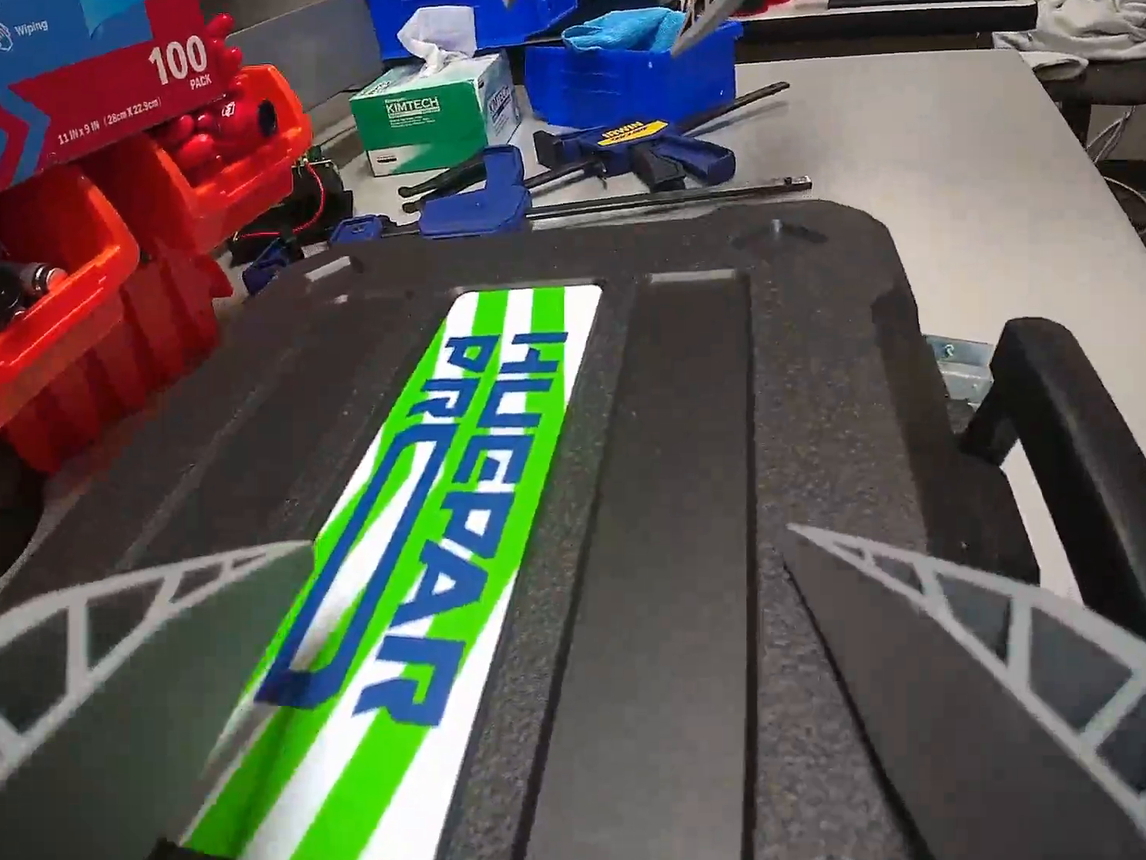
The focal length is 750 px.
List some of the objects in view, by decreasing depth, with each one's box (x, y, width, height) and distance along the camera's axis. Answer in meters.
1. blue cloth: [562, 7, 123, 45]; 0.677 m
2. blue plastic bin: [524, 21, 218, 107]; 0.670 m
3. orange plastic bin: [82, 66, 231, 189]; 0.349 m

